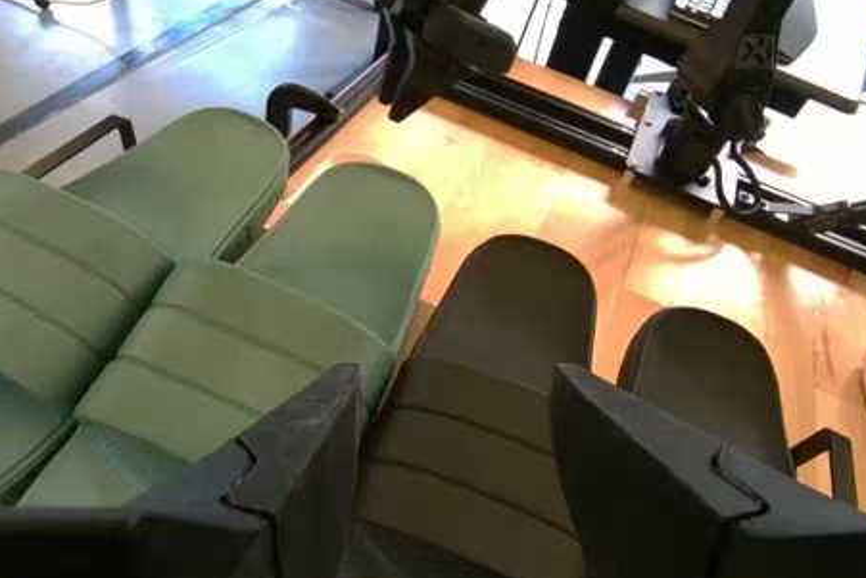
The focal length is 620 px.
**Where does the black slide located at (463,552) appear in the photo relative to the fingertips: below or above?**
Below.

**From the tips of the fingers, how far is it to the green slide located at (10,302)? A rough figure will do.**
17cm.

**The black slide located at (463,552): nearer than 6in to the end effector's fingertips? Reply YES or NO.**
YES.

